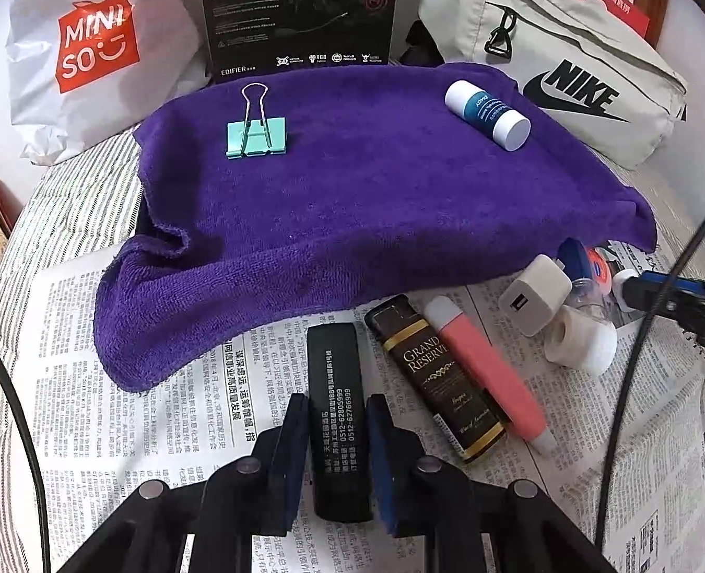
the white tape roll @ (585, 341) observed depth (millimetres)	118
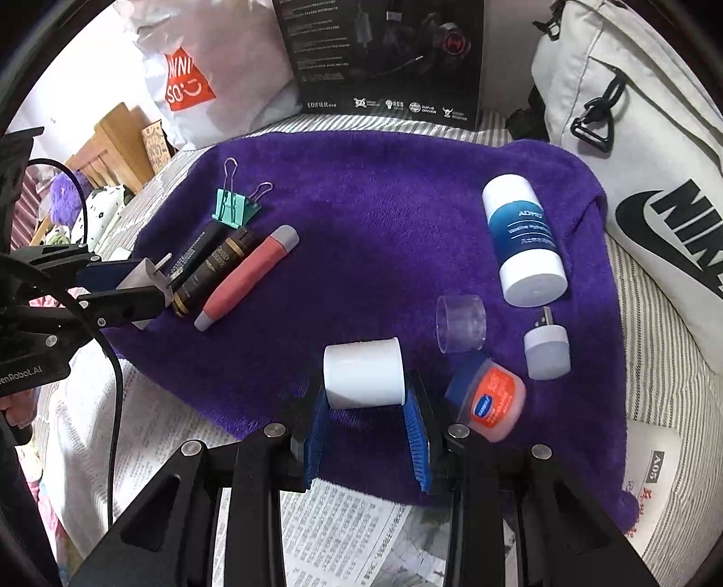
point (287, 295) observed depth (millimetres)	161
